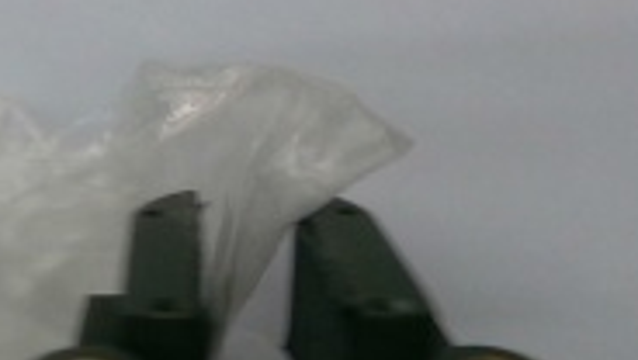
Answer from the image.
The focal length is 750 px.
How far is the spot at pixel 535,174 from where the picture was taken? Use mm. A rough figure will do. 132
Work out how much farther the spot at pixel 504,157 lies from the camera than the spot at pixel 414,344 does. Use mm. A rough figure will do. 57
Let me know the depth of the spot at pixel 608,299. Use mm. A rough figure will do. 119
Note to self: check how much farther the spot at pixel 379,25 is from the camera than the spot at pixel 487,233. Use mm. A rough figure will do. 27
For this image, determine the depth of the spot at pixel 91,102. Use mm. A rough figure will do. 142
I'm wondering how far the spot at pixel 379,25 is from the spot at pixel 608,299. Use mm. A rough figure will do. 67
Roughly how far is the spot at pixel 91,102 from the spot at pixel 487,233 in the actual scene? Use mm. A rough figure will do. 76
